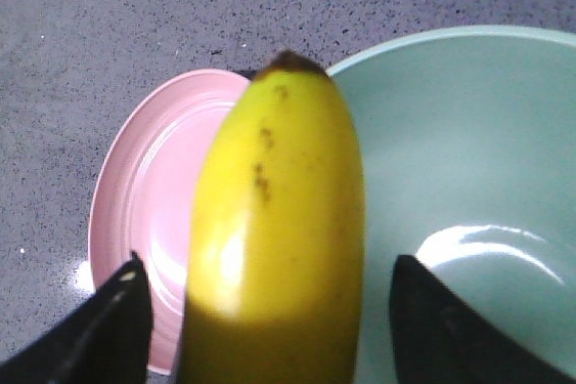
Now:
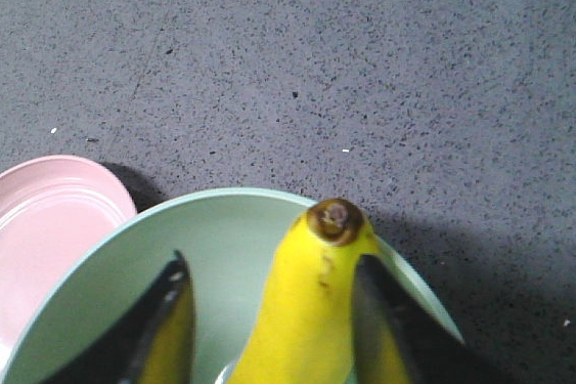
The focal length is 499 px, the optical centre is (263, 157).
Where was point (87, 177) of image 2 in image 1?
[220, 88]
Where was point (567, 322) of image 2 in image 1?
out of view
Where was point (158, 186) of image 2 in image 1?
hidden
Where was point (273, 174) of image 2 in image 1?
hidden
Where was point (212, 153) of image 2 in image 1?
[344, 31]
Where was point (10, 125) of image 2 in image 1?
[136, 58]
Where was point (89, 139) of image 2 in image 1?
[212, 52]
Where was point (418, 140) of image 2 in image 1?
out of view
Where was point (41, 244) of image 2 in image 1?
[193, 163]
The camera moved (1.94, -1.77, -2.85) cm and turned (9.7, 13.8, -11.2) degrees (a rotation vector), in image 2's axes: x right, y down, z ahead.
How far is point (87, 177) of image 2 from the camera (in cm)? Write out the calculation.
Match in image 1: (220, 88)
Lens distortion: small
Corrected for the turn = (220, 88) rotated by (-9.7, -13.8, 11.2) degrees = (102, 152)
Shift in y = 152 − 177 = -25 px
Pixels from centre = 152 − 157 = -5 px
Depth = (focal length × move down − pixels from centre × move ahead) / shift = (499 × (-1.77) − (-5) × (-2.85)) / (-25) = (-883.23 − 14.25) / (-25) = -897.48 / (-25) = 35.9 cm
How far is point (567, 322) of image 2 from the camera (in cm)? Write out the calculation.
Match in image 1: out of view, so can't triangulate
Estimated depth ≈ 23.1 cm
